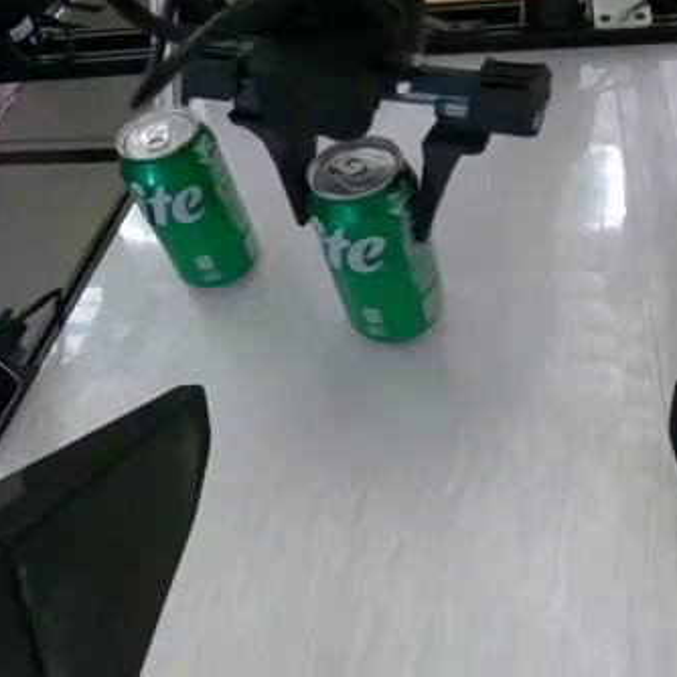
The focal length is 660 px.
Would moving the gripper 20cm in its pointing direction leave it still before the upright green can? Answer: Yes.
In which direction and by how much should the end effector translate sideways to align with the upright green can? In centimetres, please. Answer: Best guess: 0.8cm left.
